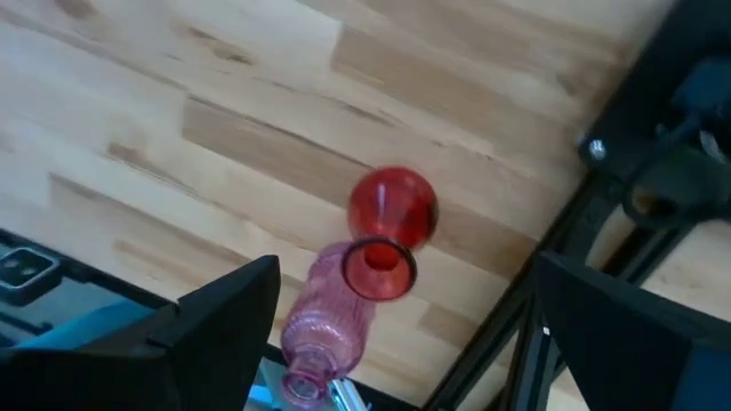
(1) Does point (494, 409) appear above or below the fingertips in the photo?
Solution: Below.
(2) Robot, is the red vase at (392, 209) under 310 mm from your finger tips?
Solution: Yes.
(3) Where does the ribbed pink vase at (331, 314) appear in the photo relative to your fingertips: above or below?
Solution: Below.
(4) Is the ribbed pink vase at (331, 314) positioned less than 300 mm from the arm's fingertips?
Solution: Yes.
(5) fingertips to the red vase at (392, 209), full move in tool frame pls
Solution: 3 mm right / 36 mm down / 141 mm forward.
